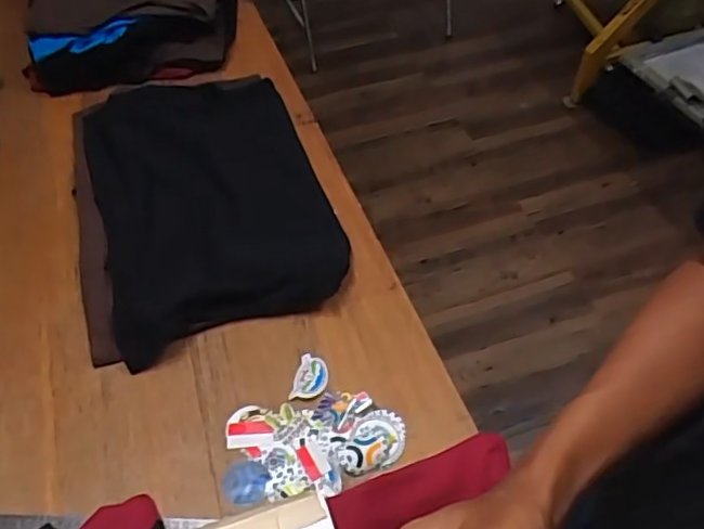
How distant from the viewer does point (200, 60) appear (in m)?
1.203

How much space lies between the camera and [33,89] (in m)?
1.206

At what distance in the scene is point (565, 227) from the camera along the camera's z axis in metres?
2.093

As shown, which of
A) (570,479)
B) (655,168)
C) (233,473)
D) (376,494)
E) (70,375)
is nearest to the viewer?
(570,479)

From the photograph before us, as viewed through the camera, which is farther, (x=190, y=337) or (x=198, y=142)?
(x=198, y=142)

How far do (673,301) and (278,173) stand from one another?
72.1cm

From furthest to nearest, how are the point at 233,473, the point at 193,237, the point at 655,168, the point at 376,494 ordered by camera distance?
1. the point at 655,168
2. the point at 193,237
3. the point at 233,473
4. the point at 376,494

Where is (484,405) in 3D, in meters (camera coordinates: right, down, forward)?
(0.347, 0.370, 1.660)

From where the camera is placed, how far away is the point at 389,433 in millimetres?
757

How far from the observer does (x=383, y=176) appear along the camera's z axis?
2216 mm

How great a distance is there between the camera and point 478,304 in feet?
6.125

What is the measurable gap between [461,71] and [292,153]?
172.4 cm

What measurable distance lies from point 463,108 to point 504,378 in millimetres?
1183

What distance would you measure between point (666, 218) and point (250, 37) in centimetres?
152.3

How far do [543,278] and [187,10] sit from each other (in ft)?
4.210

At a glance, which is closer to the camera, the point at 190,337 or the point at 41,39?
the point at 190,337

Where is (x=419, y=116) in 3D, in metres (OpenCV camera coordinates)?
(0.257, -0.562, 2.412)

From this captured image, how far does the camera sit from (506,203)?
213.9 centimetres

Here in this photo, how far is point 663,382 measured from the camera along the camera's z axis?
418 mm

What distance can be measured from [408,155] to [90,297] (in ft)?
5.176

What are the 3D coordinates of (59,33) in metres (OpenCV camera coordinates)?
(-0.511, -0.404, 1.108)

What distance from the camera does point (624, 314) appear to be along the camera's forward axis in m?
1.816
